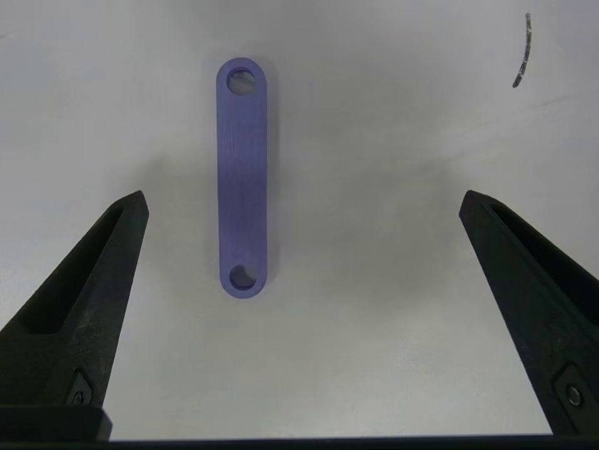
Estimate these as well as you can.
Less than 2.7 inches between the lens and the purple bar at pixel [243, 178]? No.
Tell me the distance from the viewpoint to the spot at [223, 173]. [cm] 14.7
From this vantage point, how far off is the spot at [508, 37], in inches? 6.2
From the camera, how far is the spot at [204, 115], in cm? 15.3
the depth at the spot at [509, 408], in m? 0.171
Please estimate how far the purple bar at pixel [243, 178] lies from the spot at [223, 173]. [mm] 7
